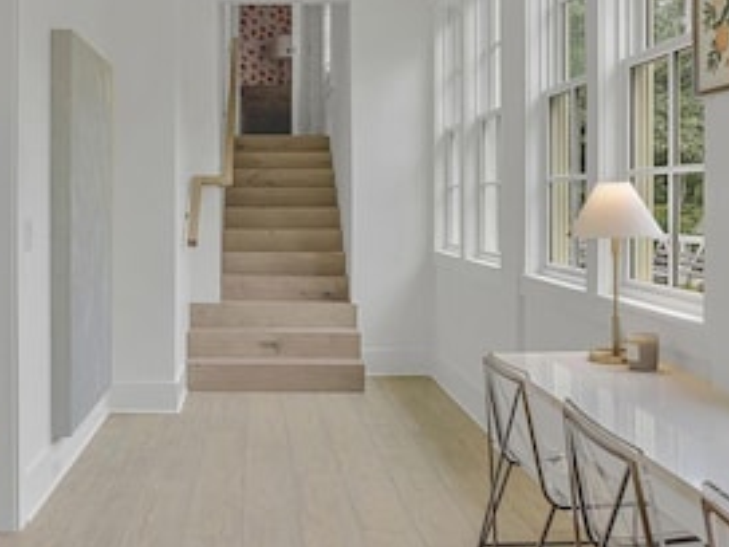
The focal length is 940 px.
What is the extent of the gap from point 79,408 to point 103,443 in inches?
25.4

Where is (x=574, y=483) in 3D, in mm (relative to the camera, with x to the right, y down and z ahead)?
(484, 490, 2298)

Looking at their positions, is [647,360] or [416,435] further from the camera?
[416,435]

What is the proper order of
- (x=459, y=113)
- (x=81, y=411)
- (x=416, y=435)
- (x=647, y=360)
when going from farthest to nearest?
(x=459, y=113) → (x=416, y=435) → (x=81, y=411) → (x=647, y=360)

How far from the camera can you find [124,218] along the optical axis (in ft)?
18.3

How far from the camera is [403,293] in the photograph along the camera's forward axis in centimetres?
694

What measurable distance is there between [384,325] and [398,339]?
0.14 m

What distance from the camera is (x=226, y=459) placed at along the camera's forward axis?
15.1 feet

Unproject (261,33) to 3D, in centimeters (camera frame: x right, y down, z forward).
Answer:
(-144, -332, 1275)

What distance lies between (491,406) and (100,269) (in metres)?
2.69

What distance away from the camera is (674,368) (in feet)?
10.1

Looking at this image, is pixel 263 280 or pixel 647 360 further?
pixel 263 280

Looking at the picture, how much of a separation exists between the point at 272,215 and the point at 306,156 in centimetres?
92

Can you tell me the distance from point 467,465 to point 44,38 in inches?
109

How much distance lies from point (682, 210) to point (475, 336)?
2.43 metres

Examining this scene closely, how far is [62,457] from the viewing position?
4.32m

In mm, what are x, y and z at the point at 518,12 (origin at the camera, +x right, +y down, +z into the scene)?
(737, -1273, 4607)

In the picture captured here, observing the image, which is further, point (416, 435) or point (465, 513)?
point (416, 435)

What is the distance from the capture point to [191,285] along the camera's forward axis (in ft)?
22.0

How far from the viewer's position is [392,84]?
6.87 metres

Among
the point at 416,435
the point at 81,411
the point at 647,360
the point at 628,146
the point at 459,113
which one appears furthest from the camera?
the point at 459,113

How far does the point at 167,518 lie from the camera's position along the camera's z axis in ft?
12.3

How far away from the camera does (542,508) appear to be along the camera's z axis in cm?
408
